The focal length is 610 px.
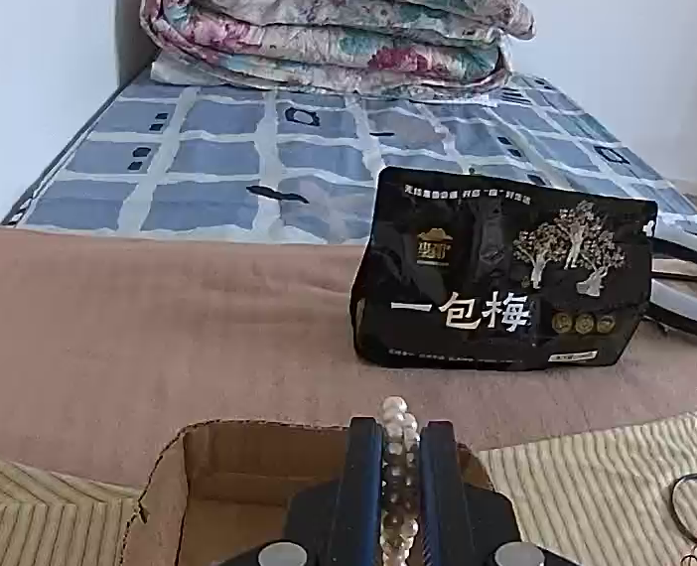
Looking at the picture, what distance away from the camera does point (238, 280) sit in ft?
1.770

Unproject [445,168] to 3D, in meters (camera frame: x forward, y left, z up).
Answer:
(0.881, -0.141, 0.168)

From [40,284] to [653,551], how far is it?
20.40 inches

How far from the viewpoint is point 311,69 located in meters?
1.101

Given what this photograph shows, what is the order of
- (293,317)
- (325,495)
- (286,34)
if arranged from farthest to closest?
(286,34), (293,317), (325,495)

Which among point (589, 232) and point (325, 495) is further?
point (589, 232)

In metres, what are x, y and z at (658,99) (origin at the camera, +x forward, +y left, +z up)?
(1.688, -0.965, 0.580)

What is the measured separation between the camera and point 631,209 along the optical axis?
448 mm

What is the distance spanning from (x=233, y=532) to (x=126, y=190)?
50.2 cm

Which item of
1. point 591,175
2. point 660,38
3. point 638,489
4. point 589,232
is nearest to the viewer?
point 638,489

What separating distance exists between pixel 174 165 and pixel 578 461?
61.9cm

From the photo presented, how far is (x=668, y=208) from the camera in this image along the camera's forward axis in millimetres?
894

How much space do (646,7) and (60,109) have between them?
5.212ft

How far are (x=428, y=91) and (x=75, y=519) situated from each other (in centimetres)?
104.0

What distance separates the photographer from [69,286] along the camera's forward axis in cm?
49.3

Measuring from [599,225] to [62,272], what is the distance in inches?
17.96

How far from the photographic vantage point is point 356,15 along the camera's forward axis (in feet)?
3.483

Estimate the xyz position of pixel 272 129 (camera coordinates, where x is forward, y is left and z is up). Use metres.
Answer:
(0.920, 0.118, 0.235)

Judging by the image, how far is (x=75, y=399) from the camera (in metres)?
0.394

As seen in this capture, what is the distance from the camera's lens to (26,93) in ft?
2.161

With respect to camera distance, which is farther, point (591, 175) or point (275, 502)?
point (591, 175)

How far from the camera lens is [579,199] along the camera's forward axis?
1.438 ft

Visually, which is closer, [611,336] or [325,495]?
[325,495]
